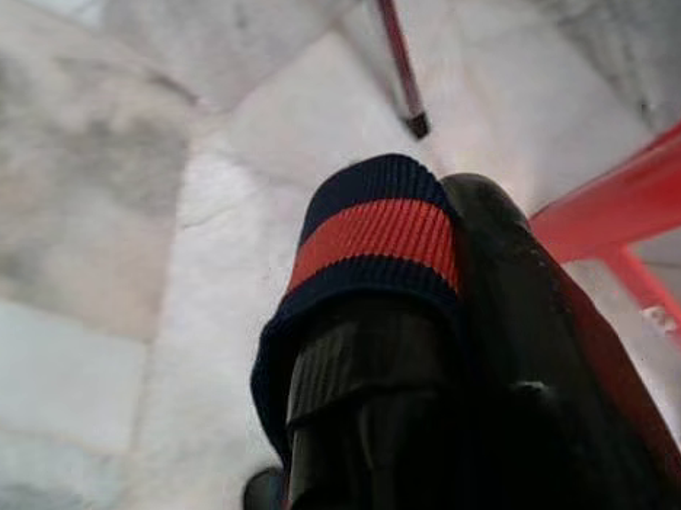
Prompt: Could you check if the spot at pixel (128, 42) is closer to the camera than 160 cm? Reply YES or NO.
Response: YES

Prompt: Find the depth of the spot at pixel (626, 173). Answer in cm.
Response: 50.9 cm

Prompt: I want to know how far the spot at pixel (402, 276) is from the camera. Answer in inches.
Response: 2.4 in

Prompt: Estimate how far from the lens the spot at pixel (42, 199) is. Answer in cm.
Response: 68.5 cm

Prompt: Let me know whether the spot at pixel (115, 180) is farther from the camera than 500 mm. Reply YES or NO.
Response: YES

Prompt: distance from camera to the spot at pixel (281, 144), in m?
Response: 0.699 m

